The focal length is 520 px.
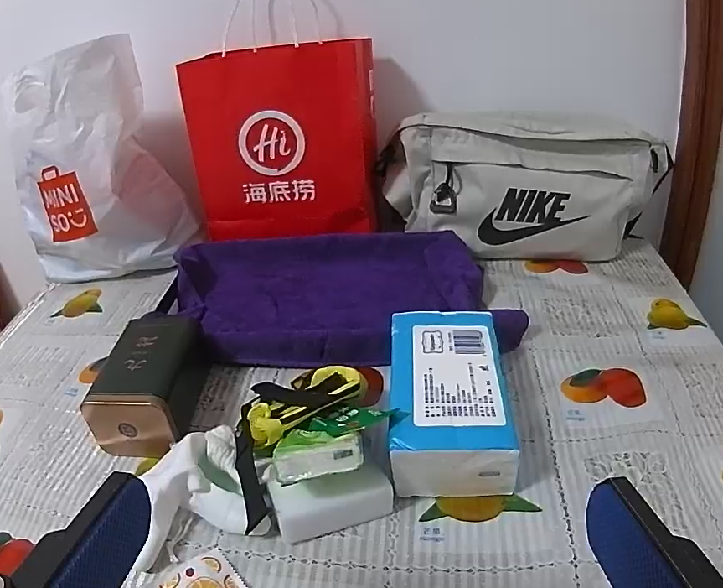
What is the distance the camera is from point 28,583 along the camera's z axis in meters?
0.062

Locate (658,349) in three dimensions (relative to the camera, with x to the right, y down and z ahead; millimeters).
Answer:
(310, 53, 475)

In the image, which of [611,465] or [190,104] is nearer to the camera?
[611,465]

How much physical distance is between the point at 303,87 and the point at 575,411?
1.513 feet

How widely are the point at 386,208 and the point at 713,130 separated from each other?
1.701 feet

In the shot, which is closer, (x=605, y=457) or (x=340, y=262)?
(x=605, y=457)

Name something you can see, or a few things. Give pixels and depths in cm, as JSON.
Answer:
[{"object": "white pack", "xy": [334, 498], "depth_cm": 32.1}]

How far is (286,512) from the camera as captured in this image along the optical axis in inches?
12.25

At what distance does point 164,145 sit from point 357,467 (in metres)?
0.636

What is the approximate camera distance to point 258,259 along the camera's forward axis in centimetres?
65.1

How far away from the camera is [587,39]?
632 millimetres

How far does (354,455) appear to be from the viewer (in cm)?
30.8

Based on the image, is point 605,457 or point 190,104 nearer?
point 605,457

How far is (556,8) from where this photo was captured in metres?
0.615

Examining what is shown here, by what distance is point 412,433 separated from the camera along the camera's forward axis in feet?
1.101

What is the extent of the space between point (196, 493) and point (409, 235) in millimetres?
411

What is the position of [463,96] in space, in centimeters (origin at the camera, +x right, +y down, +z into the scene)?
(14.5, -28.4, 69.4)

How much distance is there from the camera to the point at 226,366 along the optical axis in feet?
1.626
